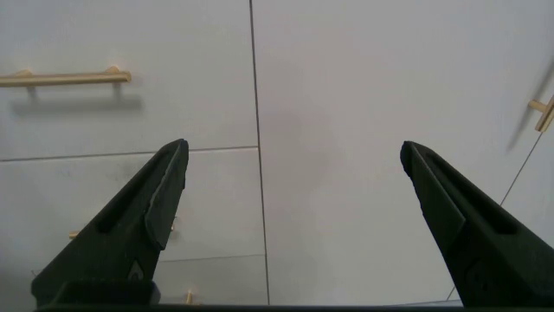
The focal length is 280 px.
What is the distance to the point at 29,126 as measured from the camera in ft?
1.102

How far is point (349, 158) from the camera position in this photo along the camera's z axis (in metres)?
0.422

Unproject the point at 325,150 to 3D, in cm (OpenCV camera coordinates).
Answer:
(7.2, -0.6, 41.0)

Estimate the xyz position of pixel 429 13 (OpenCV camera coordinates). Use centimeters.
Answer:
(17.2, -15.7, 31.5)

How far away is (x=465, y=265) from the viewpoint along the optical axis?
8.6 centimetres

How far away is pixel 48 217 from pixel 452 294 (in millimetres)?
825

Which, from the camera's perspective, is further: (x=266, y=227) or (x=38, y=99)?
(x=266, y=227)

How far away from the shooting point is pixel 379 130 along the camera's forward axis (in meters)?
0.399

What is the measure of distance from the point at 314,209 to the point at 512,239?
409 mm

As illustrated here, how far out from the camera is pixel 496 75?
0.369 m

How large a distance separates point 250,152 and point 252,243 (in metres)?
0.204

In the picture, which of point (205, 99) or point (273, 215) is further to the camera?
point (273, 215)

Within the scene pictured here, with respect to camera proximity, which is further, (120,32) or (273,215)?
(273,215)

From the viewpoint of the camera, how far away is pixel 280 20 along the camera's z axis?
0.300 m

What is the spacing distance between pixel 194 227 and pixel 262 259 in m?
0.152

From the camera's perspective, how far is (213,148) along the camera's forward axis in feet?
1.270

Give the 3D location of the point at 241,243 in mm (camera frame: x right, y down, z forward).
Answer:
(-63, 162, 511)

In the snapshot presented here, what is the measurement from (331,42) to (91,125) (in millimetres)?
303

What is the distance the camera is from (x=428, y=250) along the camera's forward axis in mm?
577

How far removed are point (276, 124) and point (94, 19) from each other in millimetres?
225

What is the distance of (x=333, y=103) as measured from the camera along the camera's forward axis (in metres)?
0.367
